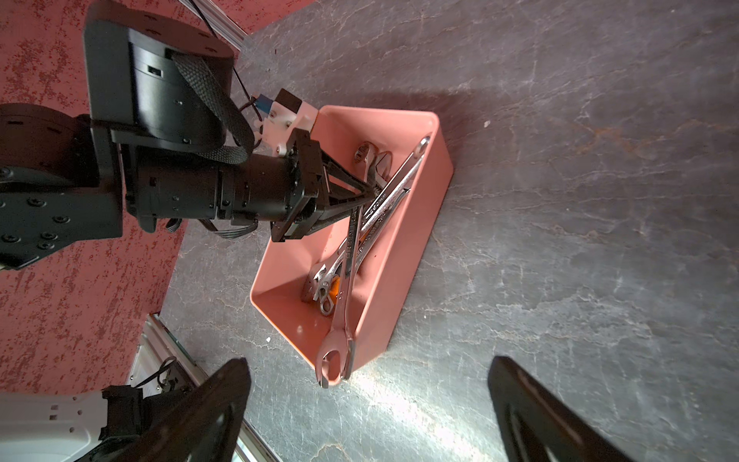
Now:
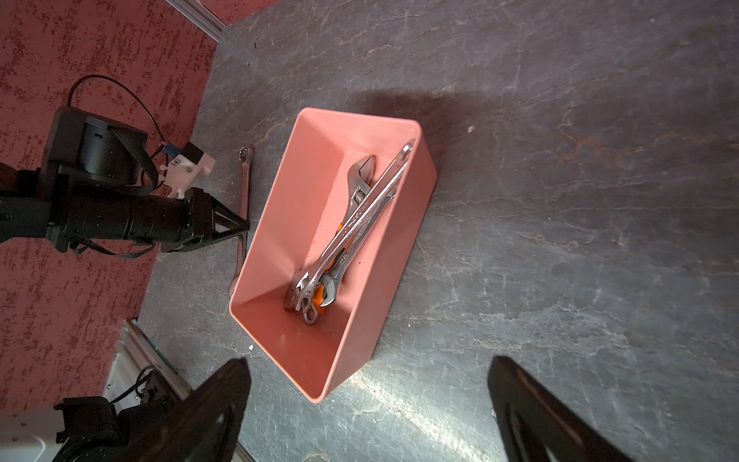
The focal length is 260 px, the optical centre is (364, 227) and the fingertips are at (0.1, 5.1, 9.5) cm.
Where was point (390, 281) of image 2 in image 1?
[406, 273]
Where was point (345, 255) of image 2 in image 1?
[361, 248]
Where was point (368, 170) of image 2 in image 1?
[384, 166]
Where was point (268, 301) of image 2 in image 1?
[287, 292]
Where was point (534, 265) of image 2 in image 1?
[552, 256]
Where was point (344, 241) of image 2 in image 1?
[360, 234]
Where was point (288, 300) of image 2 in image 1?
[305, 292]
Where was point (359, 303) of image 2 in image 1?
[374, 295]
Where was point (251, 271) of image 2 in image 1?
[270, 263]
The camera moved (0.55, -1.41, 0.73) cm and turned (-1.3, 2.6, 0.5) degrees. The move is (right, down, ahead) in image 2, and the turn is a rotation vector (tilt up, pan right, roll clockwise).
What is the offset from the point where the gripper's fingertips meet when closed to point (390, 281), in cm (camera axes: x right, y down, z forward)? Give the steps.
Match in image 1: (406, 273)
Lens distortion: small
Without the rotation = (406, 273) rotated by (1.3, -2.6, -0.5) degrees = (394, 266)
Shift in y = 266 - 281 = -15 px
Pixels from centre = 266 - 227 = 39 px
Depth = (focal length * move down - pixels from centre * move ahead) / shift = (260 * (-1.41) - 39 * 0.73) / (-15) = (-366.6 - 28.47) / (-15) = -395.07 / (-15) = 26.3 cm
Right of the camera: about 2.6 cm
Down from the camera: about 5.1 cm
From the fingertips = (right, down, depth) - fingertips = (2.6, 5.1, 26.3) - (0.1, 5.1, 9.5) = (2.5, 0.0, 16.8) cm
Between the fingers? no
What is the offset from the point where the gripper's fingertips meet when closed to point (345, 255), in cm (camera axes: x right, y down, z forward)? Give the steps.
Match in image 1: (361, 248)
Lens distortion: small
Without the rotation = (361, 248) rotated by (1.3, -2.6, -0.5) degrees = (349, 242)
Shift in y = 242 - 255 = -13 px
Pixels from centre = 242 - 227 = 15 px
Depth = (focal length * move down - pixels from centre * move ahead) / shift = (260 * (-1.41) - 15 * 0.73) / (-13) = (-366.6 - 10.95) / (-13) = -377.55 / (-13) = 29.0 cm
Right of the camera: about -2.2 cm
Down from the camera: about 3.0 cm
From the fingertips = (right, down, depth) - fingertips = (-2.2, 3.0, 29.0) - (0.1, 5.1, 9.5) = (-2.3, -2.1, 19.5) cm
Between the fingers? no
